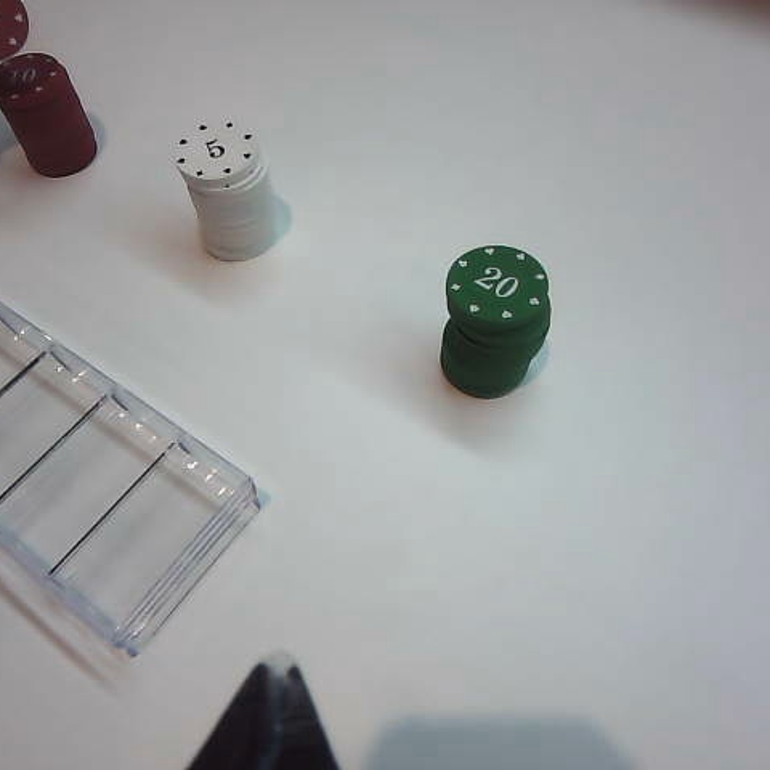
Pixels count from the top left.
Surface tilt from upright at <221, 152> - 89°
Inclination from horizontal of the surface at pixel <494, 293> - 1°
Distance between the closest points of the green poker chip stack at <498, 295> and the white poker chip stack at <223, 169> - 0.103 metres
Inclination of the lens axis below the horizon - 59°
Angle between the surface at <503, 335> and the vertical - 1°
